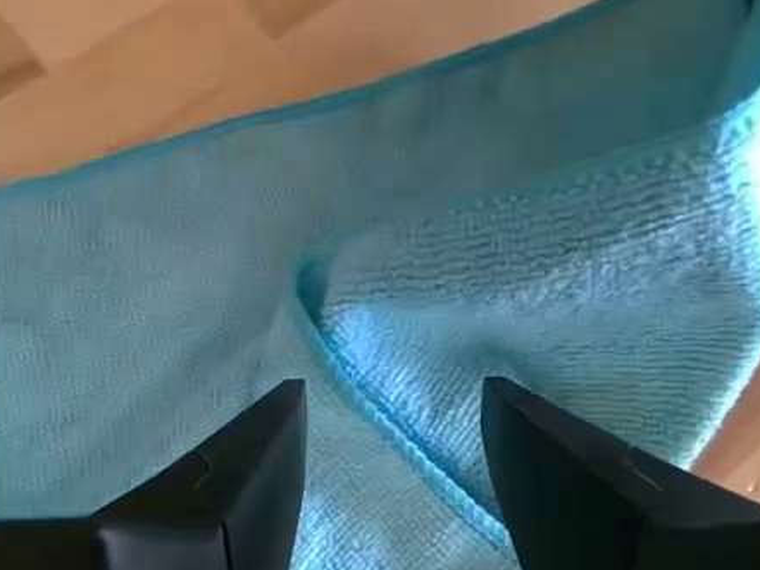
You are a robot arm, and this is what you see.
What's the left-right, up-down, front-back correction to get the jaws on the light blue towel near (x=183, y=247)? Round it. Reply in plain English.
I can touch the light blue towel near (x=183, y=247) with my fingertips by moving 0.06 meters to the left, 0.01 meters up and 0.08 meters forward.

